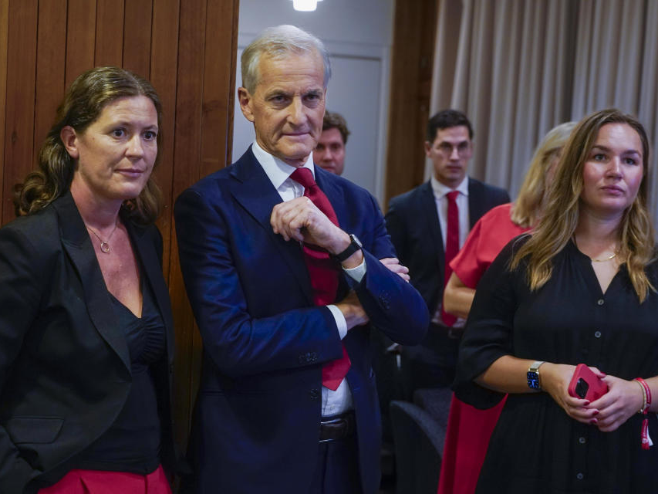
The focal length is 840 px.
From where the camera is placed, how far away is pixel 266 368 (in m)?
1.79

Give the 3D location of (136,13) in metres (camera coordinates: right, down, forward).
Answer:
(-0.48, -0.59, 2.13)

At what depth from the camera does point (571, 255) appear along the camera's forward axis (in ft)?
7.27

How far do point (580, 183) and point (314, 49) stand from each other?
83cm

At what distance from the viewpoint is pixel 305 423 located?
1.84m

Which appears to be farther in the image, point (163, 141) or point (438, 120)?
point (438, 120)

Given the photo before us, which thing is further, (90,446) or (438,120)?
(438,120)

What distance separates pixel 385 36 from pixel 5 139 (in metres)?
4.35

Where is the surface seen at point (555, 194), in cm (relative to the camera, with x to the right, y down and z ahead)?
(61, -14, 228)

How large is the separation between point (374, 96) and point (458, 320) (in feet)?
9.00

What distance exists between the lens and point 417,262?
397 cm

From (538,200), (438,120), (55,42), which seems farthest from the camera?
(438,120)

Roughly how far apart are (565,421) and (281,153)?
98 centimetres

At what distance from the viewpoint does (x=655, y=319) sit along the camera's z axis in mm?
2103

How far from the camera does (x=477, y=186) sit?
4.17 metres

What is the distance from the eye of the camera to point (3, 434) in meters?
1.57

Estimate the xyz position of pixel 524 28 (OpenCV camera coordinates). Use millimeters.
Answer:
(1136, -1268, 4882)

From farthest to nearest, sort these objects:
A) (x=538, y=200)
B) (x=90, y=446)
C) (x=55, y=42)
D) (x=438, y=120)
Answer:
(x=438, y=120)
(x=538, y=200)
(x=55, y=42)
(x=90, y=446)

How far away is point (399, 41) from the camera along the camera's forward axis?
6.04 meters

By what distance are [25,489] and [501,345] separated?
1.23 metres

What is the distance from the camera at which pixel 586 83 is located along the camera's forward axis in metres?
4.43

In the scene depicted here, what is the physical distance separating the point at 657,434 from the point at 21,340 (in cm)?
157
